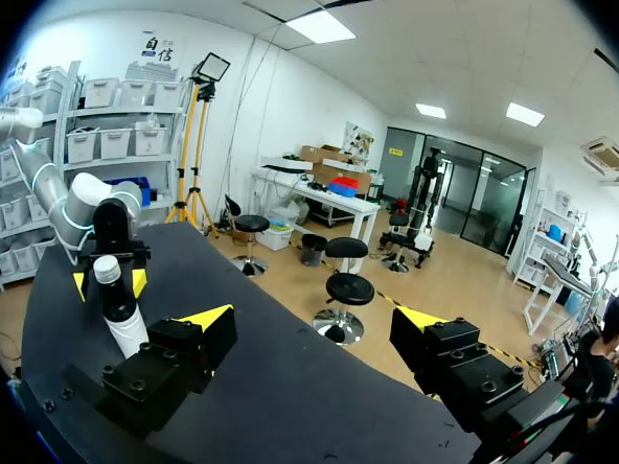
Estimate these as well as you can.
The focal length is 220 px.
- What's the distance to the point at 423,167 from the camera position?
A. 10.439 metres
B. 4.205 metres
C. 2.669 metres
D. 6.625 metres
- C.
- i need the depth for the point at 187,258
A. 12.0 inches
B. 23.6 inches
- B.
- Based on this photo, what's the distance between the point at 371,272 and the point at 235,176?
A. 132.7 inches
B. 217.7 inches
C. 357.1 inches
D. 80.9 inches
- D.
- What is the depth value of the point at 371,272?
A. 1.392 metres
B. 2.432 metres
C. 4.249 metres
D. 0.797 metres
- B.
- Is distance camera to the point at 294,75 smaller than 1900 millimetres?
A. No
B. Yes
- A.
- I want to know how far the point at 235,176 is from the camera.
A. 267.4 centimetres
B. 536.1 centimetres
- A.
